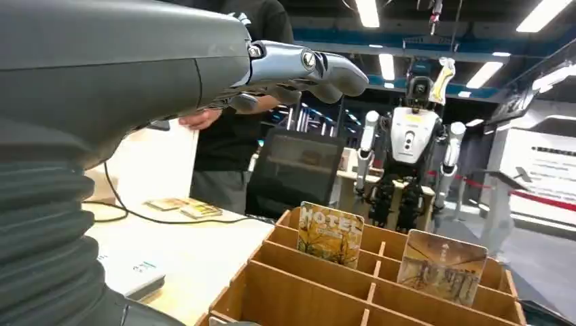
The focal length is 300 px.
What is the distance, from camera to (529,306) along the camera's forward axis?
1.476ft

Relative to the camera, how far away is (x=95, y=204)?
1.897ft

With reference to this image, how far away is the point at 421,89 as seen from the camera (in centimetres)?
203.0

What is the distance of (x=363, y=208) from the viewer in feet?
7.399

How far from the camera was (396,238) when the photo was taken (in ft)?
0.860

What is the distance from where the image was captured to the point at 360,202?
226.8 cm

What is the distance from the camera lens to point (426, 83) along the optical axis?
6.618 ft

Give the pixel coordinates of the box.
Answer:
[380, 286]

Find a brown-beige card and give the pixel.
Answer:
(442, 267)
